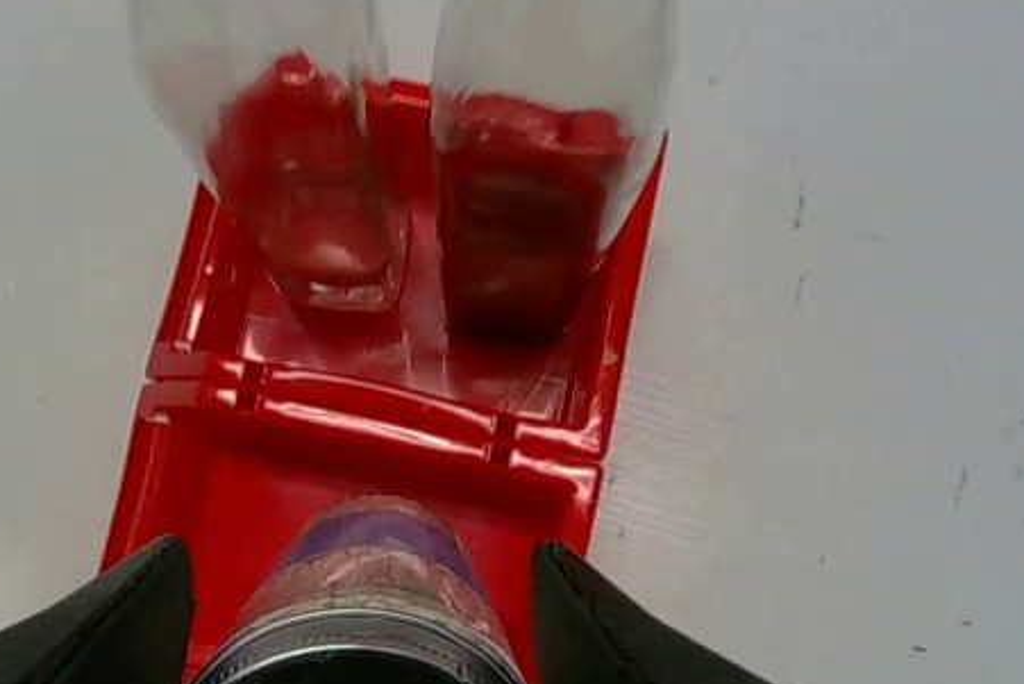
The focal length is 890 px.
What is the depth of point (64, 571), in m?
0.382
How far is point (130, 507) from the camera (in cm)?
34.0
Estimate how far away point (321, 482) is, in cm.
37.5
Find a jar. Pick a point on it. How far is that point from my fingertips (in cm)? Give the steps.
Where the fingertips would meet: pixel (362, 558), depth ≈ 14.9 cm
Jar: pixel (559, 23), depth ≈ 17.5 cm
Ahead = object depth - fingertip depth = 17.5 - 14.9 = 2.6 cm
Right of the fingertips ≈ 3.8 cm
Down from the fingertips ≈ -10.2 cm
Straight-line distance = √(ahead² + right² + down²) = √(2.6² + 3.8² + (-10.2)²) = 11.2 cm
